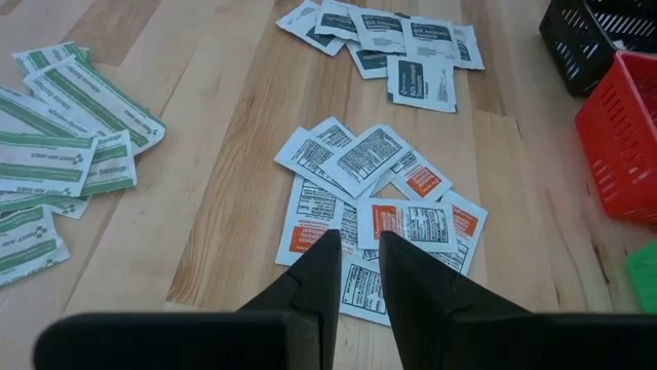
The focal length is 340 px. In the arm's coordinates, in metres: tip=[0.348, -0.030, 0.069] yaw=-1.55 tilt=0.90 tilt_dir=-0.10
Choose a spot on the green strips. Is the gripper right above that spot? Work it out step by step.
Green strips: pixel (62, 144)
Spot straight below the gripper: (322, 296)
Offset right in the image ~ -0.152 m
Offset up in the image ~ 0.074 m
Image right, in the arm's axes = (cos(yaw), sin(yaw)) = (cos(-1.55), sin(-1.55)) = (0.021, -1.000)
Image up, in the arm's axes = (-sin(yaw), cos(yaw)) = (1.000, 0.021)
Move = offset right * image right + offset up * image up = -0.152 * (0.021, -1.000) + 0.074 * (1.000, 0.021) = (0.071, 0.154) m
New position = tip + move = (0.348, -0.030) + (0.071, 0.154) = (0.419, 0.124) m
Distance to move = sqrt(0.071**2 + 0.154**2) = 0.170 m
Lined up (within 0.02 m)? 0.170 >= 0.02, so no
